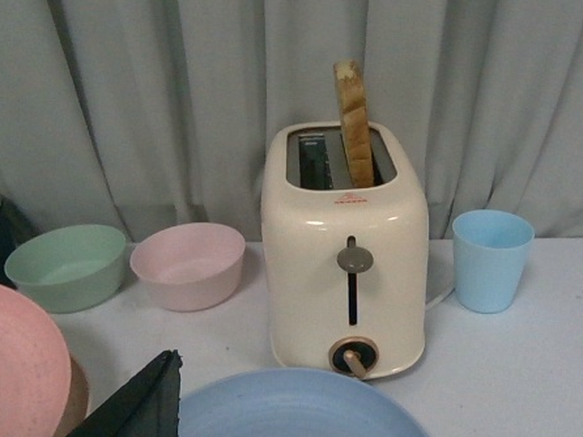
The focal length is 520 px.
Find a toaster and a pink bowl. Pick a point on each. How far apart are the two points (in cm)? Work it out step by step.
Toaster: at (345, 249), depth ≈ 35.9 cm
Pink bowl: at (188, 266), depth ≈ 58.7 cm
Difference across the image ≈ 17.2 cm
Depth difference = 58.7 − 35.9 = 22.8 cm
Total distance = √(difference across the image² + depth difference²) = √(17.2² + 22.8²) = 28.6 cm
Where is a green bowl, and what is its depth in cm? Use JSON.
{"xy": [69, 253], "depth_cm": 58.5}
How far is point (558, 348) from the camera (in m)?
0.477
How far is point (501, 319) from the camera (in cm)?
51.3
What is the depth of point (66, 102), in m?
0.524
